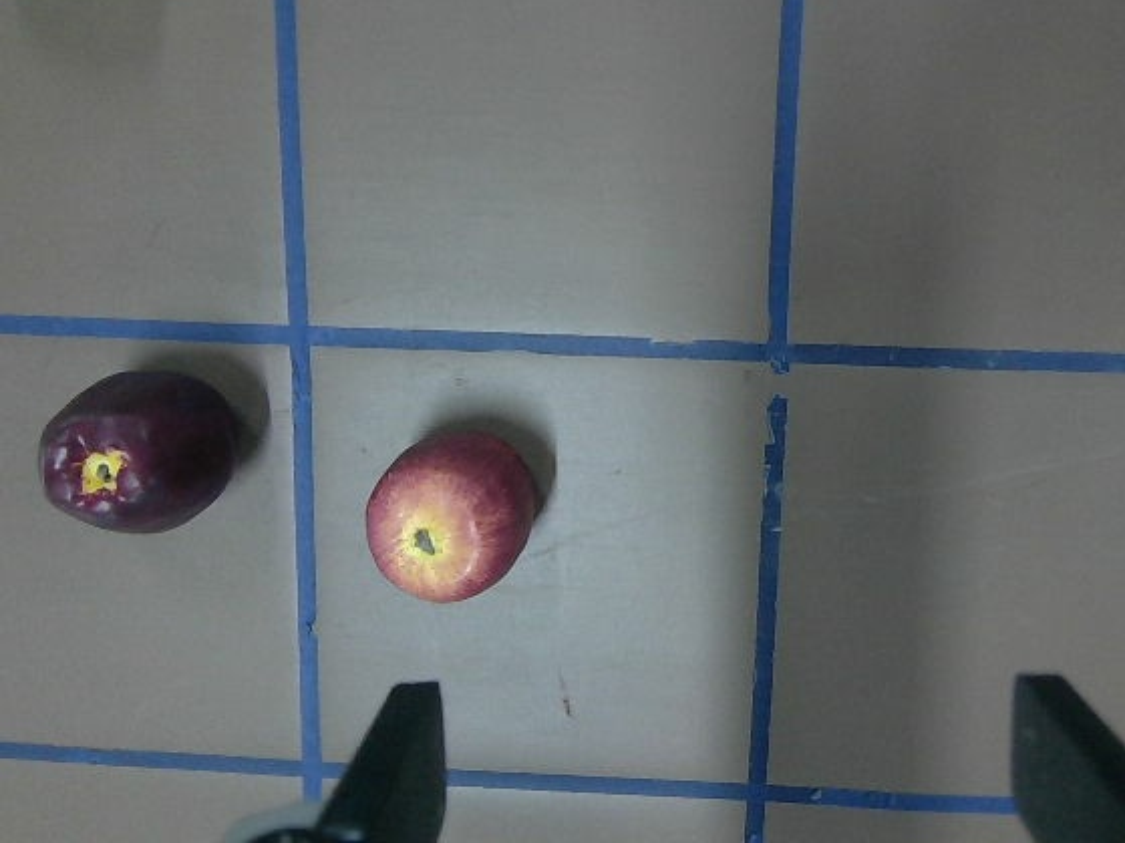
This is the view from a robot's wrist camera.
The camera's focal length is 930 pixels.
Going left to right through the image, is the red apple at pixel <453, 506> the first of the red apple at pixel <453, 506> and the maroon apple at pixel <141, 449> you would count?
no
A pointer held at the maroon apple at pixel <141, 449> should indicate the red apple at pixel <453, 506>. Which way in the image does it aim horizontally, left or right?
right
